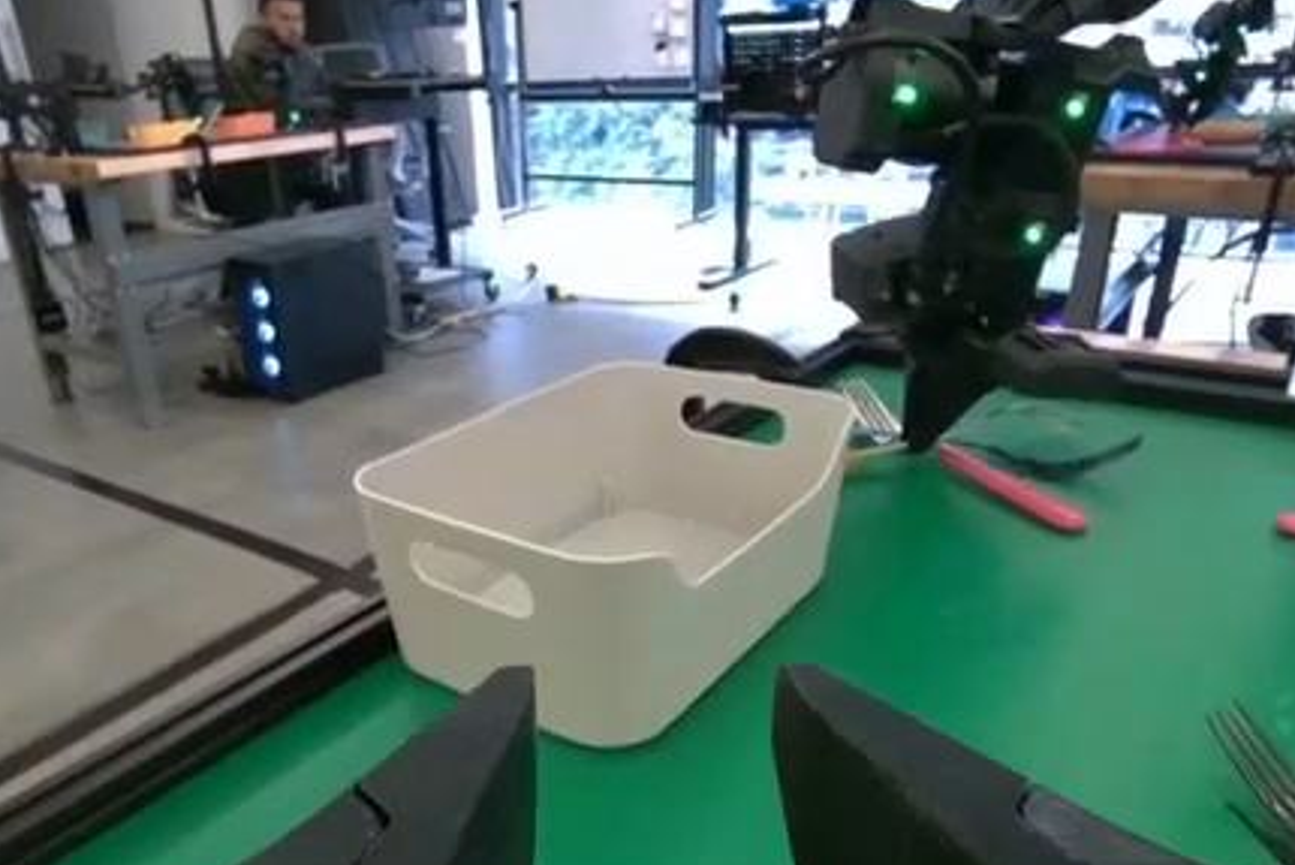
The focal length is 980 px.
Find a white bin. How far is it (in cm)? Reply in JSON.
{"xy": [652, 592], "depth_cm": 32.1}
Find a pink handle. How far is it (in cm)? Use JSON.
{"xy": [1007, 486], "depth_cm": 52.2}
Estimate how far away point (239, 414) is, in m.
3.428
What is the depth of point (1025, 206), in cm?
46.5
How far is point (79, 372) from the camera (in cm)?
398.1
